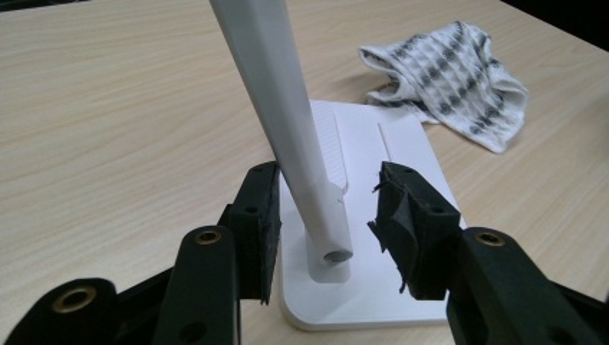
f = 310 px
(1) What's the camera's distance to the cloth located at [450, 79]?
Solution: Roughly 27.7 cm from the viewpoint.
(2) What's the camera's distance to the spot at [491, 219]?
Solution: Roughly 22.5 cm from the viewpoint.
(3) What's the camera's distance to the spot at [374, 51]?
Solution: Roughly 28.9 cm from the viewpoint.
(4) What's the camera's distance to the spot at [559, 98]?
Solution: Roughly 34.0 cm from the viewpoint.
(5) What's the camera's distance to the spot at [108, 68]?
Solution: Roughly 27.7 cm from the viewpoint.
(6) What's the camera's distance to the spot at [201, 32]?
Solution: Roughly 33.2 cm from the viewpoint.
